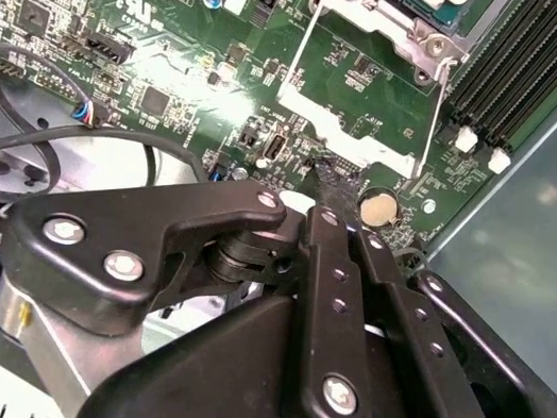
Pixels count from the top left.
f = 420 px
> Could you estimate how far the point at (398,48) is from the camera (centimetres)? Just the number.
17.6
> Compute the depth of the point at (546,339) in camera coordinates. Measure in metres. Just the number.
0.145
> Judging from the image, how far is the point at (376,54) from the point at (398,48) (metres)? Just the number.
0.011
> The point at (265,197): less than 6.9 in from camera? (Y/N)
Y
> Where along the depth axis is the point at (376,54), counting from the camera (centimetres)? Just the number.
18.6
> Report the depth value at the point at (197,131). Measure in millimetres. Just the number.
208
